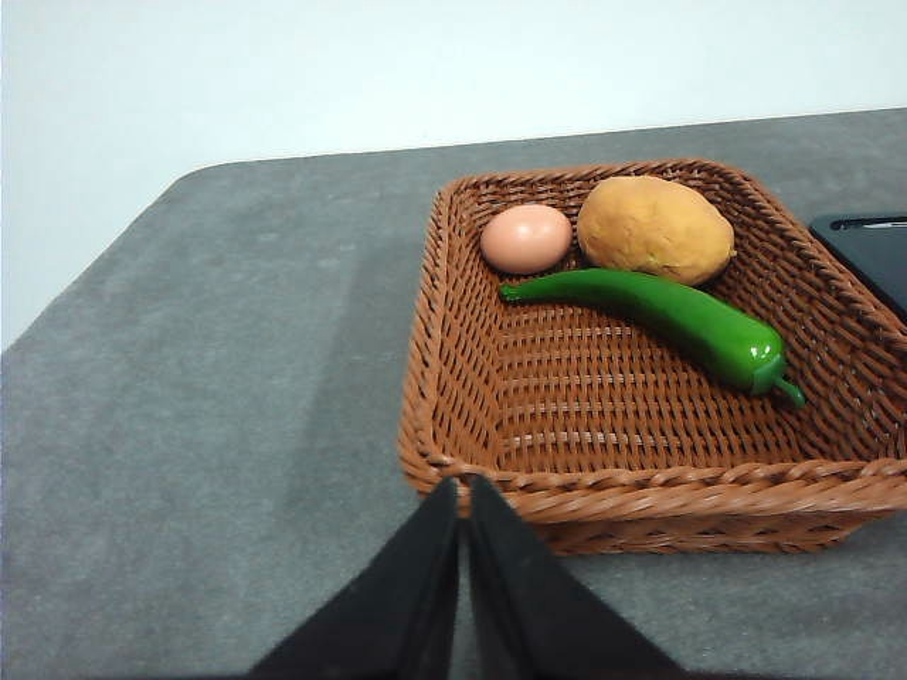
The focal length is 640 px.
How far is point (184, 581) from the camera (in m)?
0.249
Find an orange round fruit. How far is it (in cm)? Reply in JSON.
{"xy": [655, 227], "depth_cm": 35.7}
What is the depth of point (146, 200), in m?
0.718
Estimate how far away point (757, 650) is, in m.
0.212
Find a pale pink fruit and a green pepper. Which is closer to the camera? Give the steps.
Pale pink fruit: pixel (527, 238), depth ~ 39.8 cm
Green pepper: pixel (666, 320), depth ~ 32.2 cm
Depths: 32.2 < 39.8
Closer: green pepper
